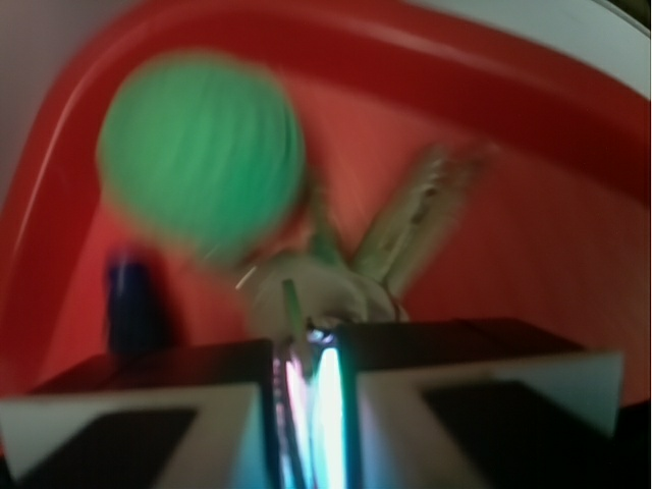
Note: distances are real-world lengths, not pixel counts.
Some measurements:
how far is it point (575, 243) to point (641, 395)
About 46mm.

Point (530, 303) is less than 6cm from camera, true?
no

